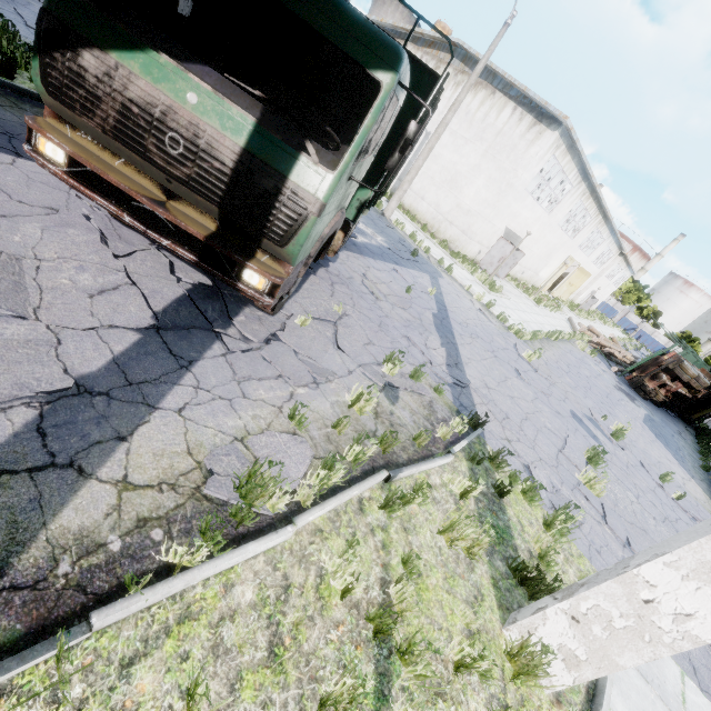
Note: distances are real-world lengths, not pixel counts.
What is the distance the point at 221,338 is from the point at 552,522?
5596mm

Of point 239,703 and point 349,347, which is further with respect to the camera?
point 349,347

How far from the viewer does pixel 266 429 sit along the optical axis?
157 inches

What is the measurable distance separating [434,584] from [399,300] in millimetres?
7174

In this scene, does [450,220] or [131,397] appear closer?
[131,397]

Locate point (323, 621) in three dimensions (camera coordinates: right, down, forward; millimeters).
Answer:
(-256, 2153, 2877)

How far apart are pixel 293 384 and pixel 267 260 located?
1.69m

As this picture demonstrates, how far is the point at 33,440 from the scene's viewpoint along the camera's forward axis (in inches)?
106

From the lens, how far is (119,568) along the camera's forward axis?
2426 millimetres

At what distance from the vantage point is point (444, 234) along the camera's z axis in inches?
861

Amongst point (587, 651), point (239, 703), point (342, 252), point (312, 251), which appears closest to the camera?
point (239, 703)

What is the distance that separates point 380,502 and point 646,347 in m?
85.4

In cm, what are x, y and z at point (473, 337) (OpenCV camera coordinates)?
(370, -57, 1111)

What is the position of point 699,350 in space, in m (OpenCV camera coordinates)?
(69.58, -1.01, 71.94)

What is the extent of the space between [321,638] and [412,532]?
5.18 feet

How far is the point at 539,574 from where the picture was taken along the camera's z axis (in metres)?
4.27

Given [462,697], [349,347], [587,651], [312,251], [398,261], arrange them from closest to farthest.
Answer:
[462,697] < [587,651] < [312,251] < [349,347] < [398,261]

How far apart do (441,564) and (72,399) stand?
158 inches

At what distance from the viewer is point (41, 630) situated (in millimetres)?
2039

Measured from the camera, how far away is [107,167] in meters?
3.59

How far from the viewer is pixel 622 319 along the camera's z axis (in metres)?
71.4

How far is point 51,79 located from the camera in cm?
325
